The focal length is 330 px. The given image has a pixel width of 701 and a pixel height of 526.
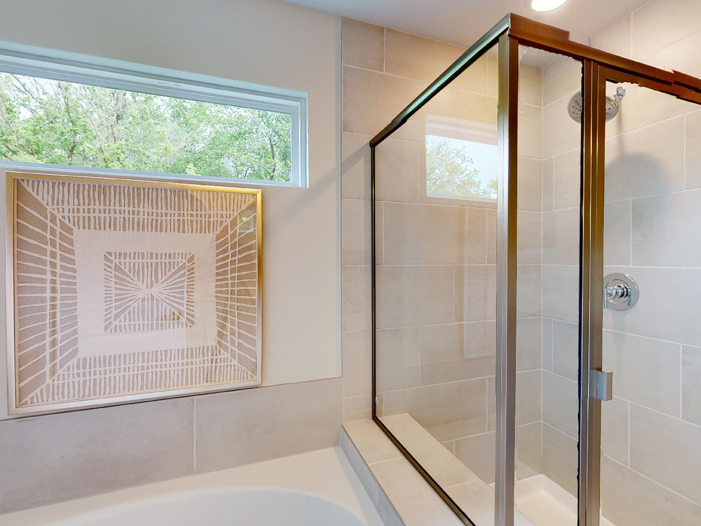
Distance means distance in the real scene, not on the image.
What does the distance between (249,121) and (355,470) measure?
1491 mm

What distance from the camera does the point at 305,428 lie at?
1387mm

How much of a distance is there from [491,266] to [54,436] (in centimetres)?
149

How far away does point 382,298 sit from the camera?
56.4 inches

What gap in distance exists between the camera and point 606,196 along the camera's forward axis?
885 millimetres

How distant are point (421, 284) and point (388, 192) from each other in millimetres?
416

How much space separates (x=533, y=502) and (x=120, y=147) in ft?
5.65

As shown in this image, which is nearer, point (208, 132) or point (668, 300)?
point (668, 300)

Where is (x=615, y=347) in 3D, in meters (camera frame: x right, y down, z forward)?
(0.73, 0.23, 0.93)

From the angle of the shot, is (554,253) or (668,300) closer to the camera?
(554,253)

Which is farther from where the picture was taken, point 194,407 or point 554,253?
point 194,407

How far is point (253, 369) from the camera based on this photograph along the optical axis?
4.30 ft

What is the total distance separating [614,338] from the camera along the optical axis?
0.93 m

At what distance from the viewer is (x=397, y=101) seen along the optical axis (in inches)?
59.0

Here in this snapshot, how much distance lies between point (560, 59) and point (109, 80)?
1.49 m

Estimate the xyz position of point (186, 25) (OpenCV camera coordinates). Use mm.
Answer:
(-609, -880, 1215)

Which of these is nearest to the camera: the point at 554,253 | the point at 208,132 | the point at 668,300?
the point at 554,253

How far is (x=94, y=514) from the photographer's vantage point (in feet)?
3.49

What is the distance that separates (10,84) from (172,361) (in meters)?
1.12

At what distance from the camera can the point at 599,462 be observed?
2.85 feet

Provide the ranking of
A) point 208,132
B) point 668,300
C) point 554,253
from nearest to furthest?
point 554,253 < point 668,300 < point 208,132

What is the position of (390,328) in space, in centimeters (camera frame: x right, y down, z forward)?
(17, 28, 139)

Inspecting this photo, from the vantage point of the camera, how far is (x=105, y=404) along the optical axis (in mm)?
1143
